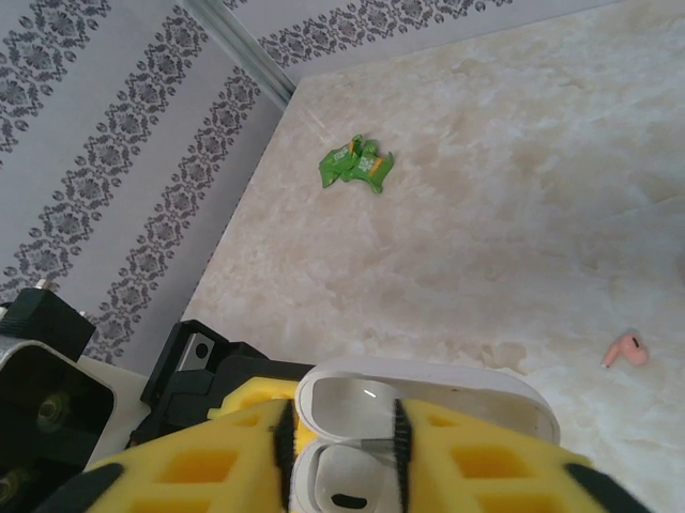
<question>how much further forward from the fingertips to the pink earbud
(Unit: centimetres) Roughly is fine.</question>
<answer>19</answer>
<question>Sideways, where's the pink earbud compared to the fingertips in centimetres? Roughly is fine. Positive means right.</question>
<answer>21</answer>
